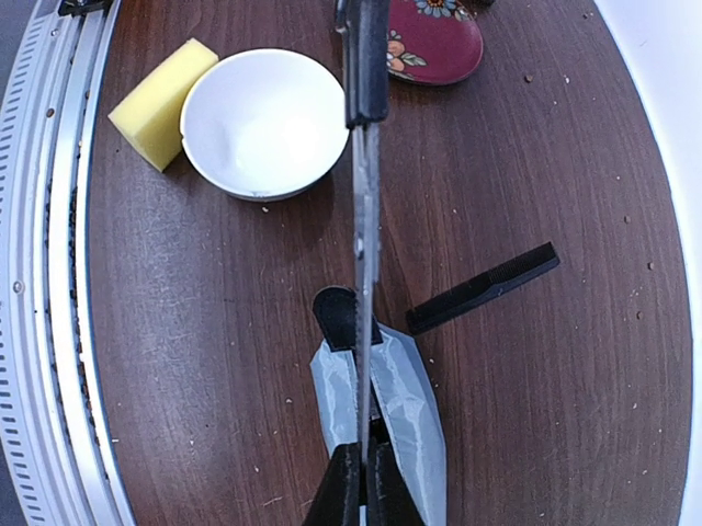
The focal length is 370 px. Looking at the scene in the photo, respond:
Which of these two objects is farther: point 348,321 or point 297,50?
point 297,50

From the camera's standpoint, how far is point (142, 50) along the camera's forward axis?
28.2 centimetres

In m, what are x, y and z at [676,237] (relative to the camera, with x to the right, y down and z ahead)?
(0.453, -0.033, 0.391)

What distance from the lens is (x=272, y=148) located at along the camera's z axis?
282 mm

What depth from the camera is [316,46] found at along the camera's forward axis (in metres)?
0.317

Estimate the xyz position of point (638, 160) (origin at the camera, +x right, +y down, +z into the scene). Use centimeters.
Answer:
(38.3, -13.6, 39.2)

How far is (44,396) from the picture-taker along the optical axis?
22.4cm

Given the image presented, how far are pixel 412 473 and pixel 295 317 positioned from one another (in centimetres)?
14.4

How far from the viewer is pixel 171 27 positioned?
0.956ft

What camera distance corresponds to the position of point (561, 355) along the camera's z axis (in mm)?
323

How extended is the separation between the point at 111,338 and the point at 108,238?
0.081m

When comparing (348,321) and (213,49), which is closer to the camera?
(348,321)

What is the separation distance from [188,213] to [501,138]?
0.986 feet

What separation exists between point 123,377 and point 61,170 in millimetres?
191

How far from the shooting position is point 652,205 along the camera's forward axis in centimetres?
38.5

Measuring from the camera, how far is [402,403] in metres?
0.192

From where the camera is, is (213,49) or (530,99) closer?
(213,49)
